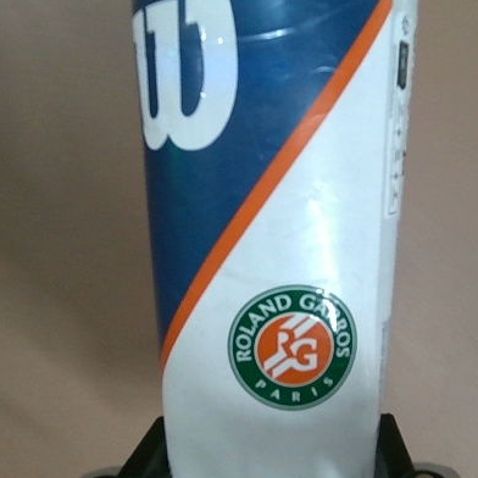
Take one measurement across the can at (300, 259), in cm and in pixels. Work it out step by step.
Actual size ≈ 5.9 cm
Opposite edges: (153, 259), (394, 259)
Size in pixels = 394 − 153 = 241 px
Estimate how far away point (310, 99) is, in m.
0.095
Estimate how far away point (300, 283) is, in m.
0.105
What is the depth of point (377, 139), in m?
0.103
